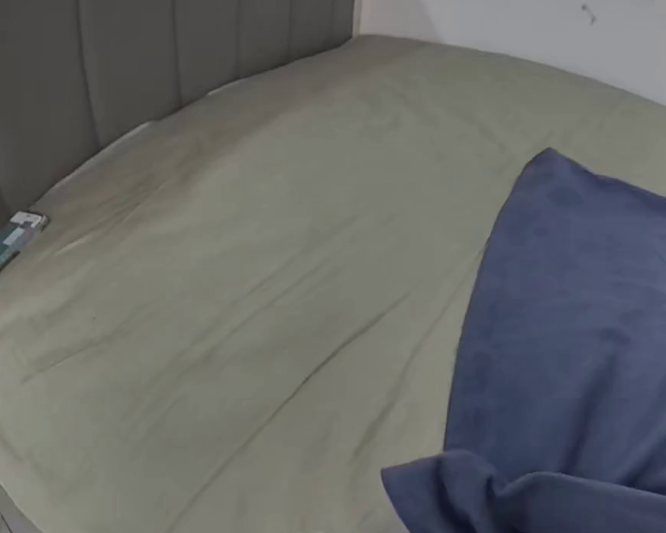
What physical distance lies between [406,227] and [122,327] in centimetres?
23.7

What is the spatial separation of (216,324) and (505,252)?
227mm

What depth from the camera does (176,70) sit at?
645 mm

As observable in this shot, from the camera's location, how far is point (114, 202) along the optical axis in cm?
44.7

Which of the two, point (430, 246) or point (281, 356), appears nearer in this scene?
point (281, 356)

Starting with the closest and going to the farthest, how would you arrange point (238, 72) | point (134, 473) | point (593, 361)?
1. point (134, 473)
2. point (593, 361)
3. point (238, 72)

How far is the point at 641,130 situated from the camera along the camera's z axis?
61.5 centimetres

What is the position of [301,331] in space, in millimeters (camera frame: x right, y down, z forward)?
(-21, 41, 283)

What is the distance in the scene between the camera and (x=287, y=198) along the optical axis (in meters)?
0.41

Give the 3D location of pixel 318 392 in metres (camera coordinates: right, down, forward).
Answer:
(-0.010, 0.071, 0.244)

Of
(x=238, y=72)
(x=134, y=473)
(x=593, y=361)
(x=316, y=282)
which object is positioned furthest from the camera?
(x=238, y=72)

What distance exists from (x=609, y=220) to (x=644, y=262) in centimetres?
6.8

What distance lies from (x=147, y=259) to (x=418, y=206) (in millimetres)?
241

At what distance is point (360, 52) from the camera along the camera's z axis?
3.006 ft

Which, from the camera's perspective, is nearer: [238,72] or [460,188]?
[460,188]

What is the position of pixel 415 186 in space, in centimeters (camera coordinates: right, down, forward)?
(7.7, -7.9, 42.0)

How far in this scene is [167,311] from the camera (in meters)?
0.31

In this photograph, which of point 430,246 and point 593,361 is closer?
point 593,361

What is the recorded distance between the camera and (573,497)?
0.474 ft

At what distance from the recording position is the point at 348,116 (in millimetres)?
576

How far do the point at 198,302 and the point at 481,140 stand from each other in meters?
0.39

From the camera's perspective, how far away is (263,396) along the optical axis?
0.804 feet

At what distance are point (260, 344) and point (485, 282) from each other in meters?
0.17
